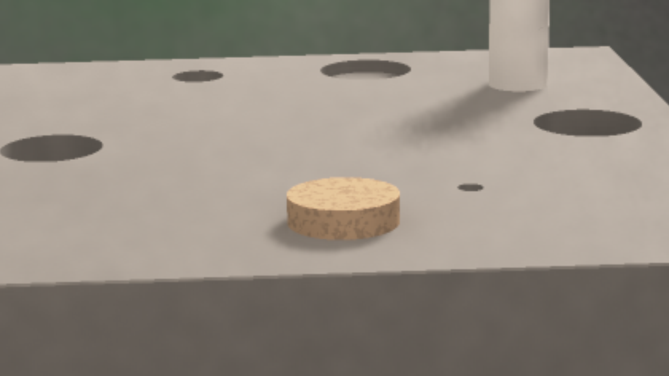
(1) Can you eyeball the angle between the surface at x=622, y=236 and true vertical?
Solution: about 90°
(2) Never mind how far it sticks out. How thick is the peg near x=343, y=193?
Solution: about 1.0 in
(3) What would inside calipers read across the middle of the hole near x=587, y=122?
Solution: about 1.1 in
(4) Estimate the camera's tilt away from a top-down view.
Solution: about 73°
